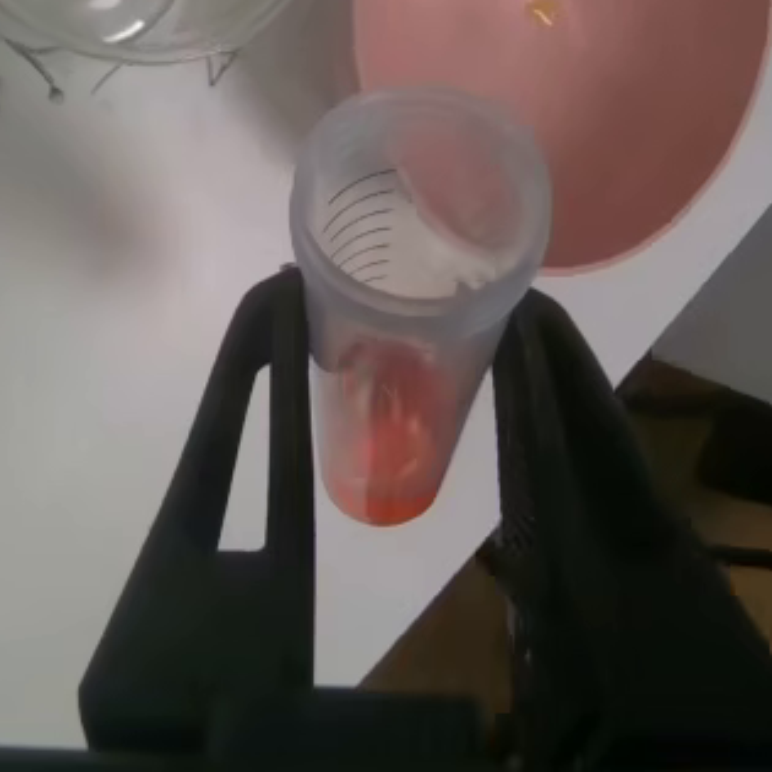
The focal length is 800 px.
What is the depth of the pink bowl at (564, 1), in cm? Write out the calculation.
True span ≈ 13.1 cm
Opposite edges: (361, 79), (758, 79)
Span in pixels = 758 − 361 = 397 px
Depth = focal length × true span / span in pixels = 800 × 13.1 / 397 = 26.4 cm
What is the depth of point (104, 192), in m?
0.26
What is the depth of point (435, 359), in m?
0.11
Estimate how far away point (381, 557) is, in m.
0.35
